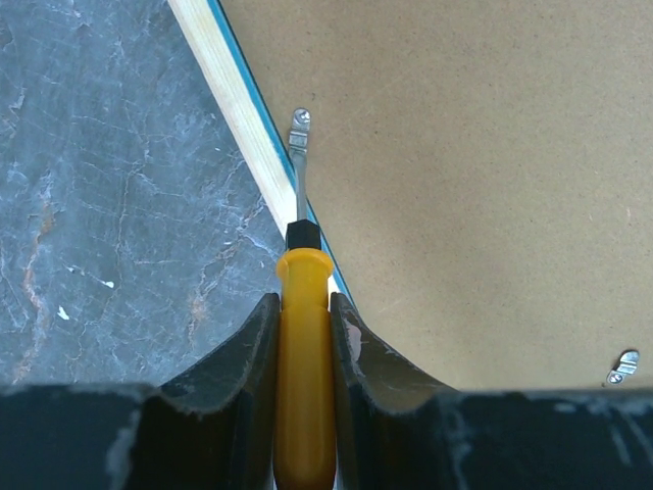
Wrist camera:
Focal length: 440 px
Operator: camera to the spot at <509, 75> distance pls
Answer in a sentence.
Robot: In this image, the depth of the spot at <509, 75> is roughly 170 millimeters.
Operator: Guess how far the spot at <61, 183> is from the lens. Answer in a sentence.
Robot: Relative to the camera, the spot at <61, 183> sits at a depth of 232 millimeters.
Operator: Please verify whether the lens is less than 330 millimeters from the spot at <409, 243>. Yes or no?
Robot: Yes
